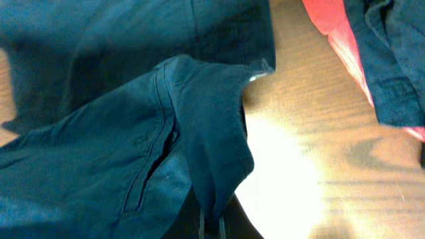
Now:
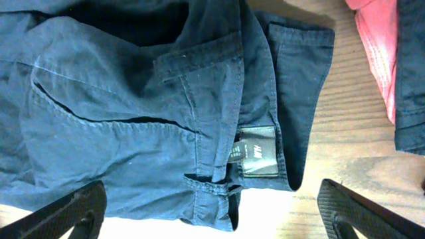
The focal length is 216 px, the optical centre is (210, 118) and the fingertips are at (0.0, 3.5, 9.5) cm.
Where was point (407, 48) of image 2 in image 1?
[362, 51]
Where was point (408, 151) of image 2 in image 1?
[389, 123]
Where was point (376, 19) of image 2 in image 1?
[340, 38]
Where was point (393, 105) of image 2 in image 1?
[368, 91]
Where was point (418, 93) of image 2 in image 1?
[381, 80]
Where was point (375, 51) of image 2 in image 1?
[346, 58]
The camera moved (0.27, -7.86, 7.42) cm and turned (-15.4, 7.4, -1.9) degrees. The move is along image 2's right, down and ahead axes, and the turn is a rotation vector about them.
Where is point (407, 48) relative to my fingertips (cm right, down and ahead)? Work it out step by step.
Same point in image 1: (362, 51)
Lens distortion: small
With the camera's turn undone = (362, 51) rotated by (15.4, -7.4, 1.9) degrees = (342, -6)
Disparity in x = 342 - 407 = -65 px
Pixels from centre = 342 - 210 = 132 px
Depth = (focal length · move right - pixels from centre · move ahead) / disparity = (216 · 0.27 - 132 · 7.42) / (-65) = (58.32 - 979.44) / (-65) = -921.12 / (-65) = 14.2 cm
Right of the camera ≈ 13.1 cm
Down from the camera ≈ -4.7 cm
Offset = (right, down, depth) - fingertips = (13.1, -4.7, 14.2) - (0.0, 3.5, 9.5) = (13.1, -8.2, 4.7) cm
Would the fingertips close on that exact spot? no
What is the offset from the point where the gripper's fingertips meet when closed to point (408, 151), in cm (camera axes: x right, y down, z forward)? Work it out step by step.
Same point in image 1: (389, 123)
Lens distortion: small
With the camera's turn undone = (389, 123) rotated by (15.4, -7.4, 1.9) degrees = (351, 71)
Disparity in y = 71 - 151 = -80 px
Pixels from centre = 71 - 118 = -47 px
Depth = (focal length · move down - pixels from centre · move ahead) / disparity = (216 · (-7.86) - (-47) · 7.42) / (-80) = (-1697.76 - (-348.74)) / (-80) = -1349.02 / (-80) = 16.9 cm
Right of the camera ≈ 15.7 cm
Down from the camera ≈ 2.6 cm
Offset = (right, down, depth) - fingertips = (15.7, 2.6, 16.9) - (0.0, 3.5, 9.5) = (15.7, -0.9, 7.4) cm
Would the fingertips close on that exact spot? no
